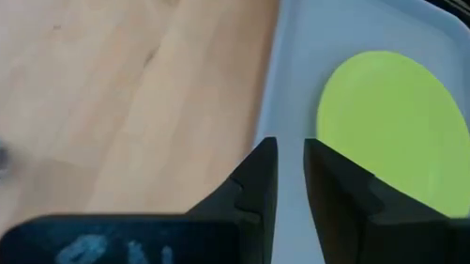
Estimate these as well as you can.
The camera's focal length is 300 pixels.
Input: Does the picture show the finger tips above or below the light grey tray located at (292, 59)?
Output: below
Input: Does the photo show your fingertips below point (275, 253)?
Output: no
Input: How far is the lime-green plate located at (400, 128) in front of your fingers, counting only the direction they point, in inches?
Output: 10.7in
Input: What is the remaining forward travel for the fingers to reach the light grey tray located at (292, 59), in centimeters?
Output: 27.7cm
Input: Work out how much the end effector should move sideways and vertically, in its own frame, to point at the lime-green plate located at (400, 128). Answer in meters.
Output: 0.172m to the right; 0.114m down
